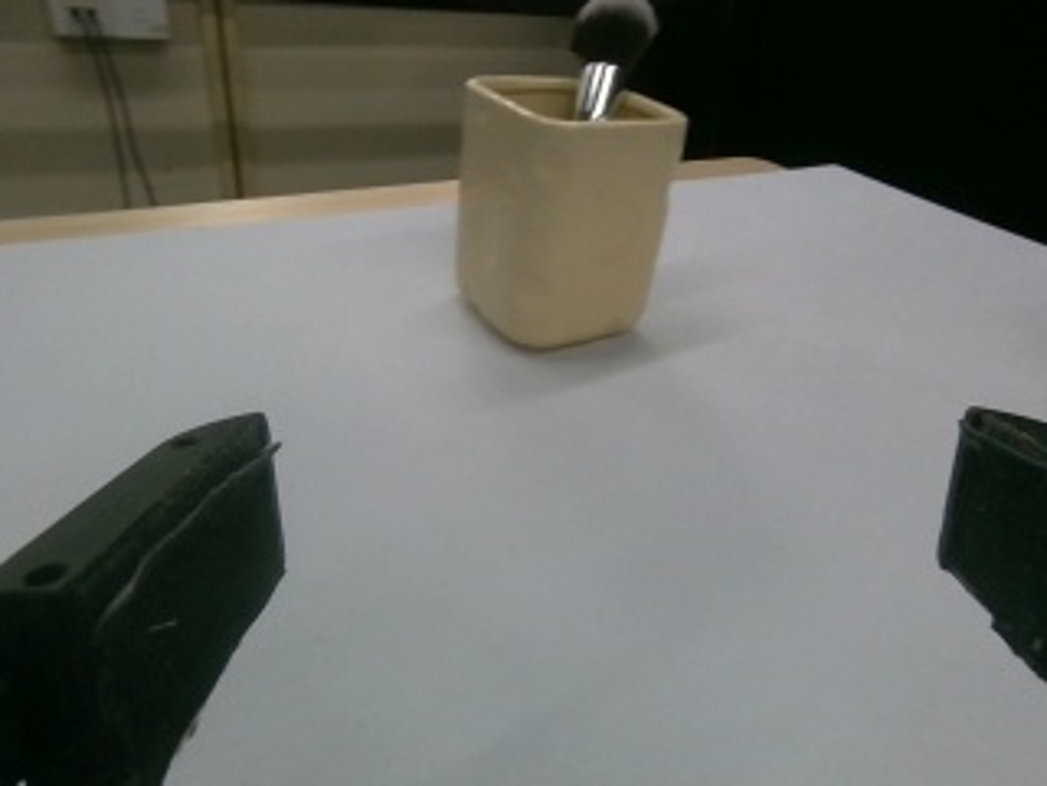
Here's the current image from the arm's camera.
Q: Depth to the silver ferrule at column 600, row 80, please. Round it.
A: It's about 0.34 metres away.
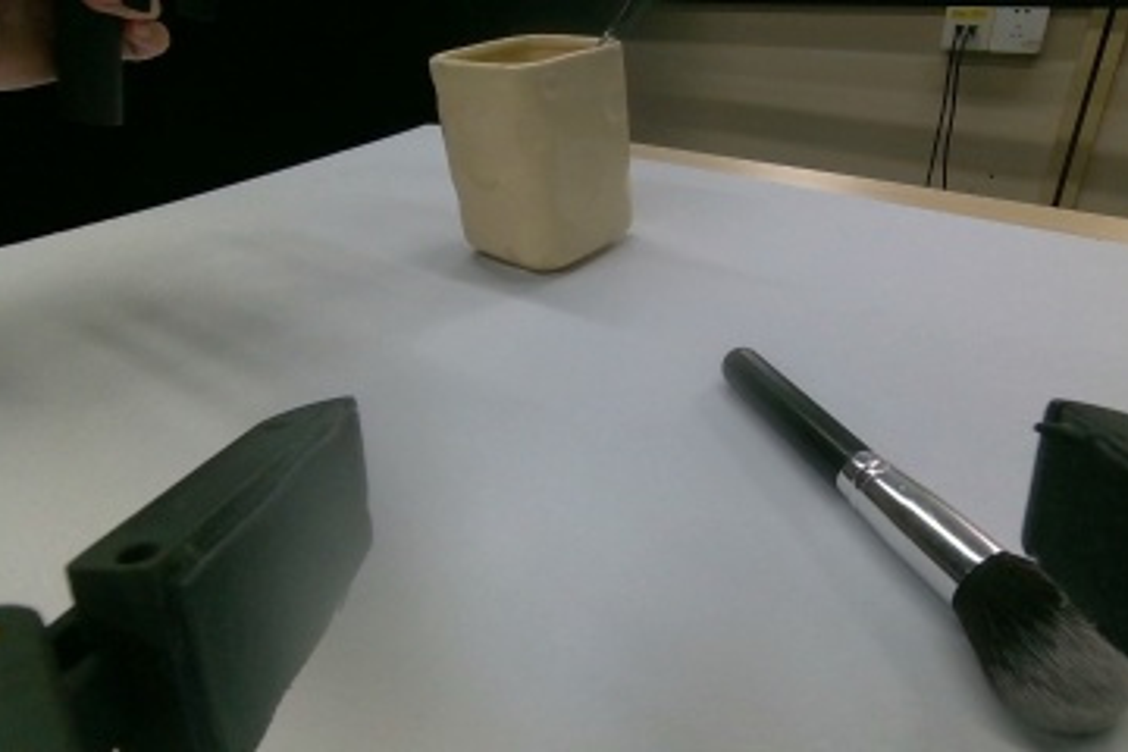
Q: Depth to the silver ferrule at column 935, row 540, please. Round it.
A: It's about 0.18 metres away.
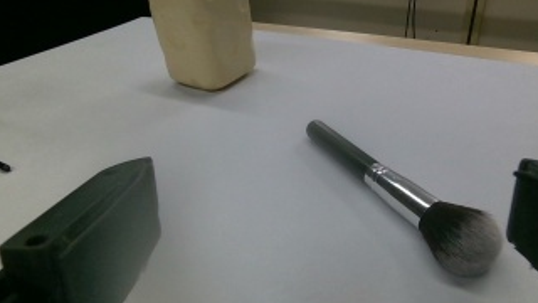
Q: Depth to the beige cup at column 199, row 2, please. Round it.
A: It's about 0.33 metres away.
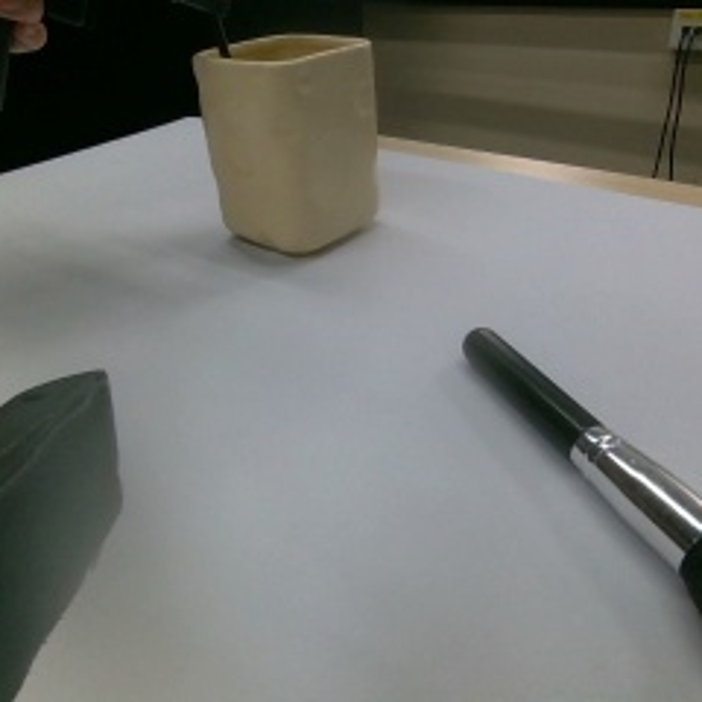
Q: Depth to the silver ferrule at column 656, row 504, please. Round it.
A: It's about 0.18 metres away.
